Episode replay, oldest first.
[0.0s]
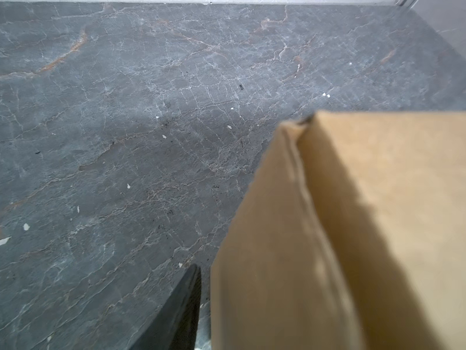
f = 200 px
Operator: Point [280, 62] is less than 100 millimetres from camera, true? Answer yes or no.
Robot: No.
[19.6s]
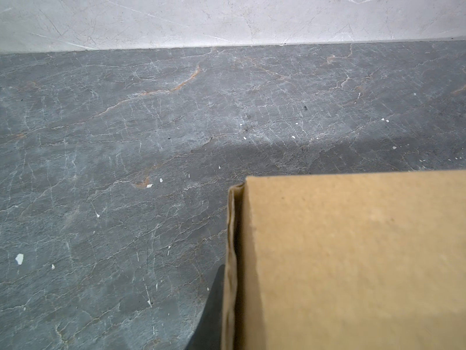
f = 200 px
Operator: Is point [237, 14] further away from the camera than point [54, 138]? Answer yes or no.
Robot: Yes.
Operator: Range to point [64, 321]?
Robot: Roughly 178 millimetres.
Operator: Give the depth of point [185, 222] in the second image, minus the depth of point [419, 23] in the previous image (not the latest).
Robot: -249 millimetres.
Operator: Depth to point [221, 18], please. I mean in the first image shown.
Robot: Roughly 301 millimetres.
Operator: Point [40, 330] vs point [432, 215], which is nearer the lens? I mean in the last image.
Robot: Point [432, 215].
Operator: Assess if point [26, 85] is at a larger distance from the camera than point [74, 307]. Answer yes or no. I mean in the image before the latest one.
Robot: Yes.
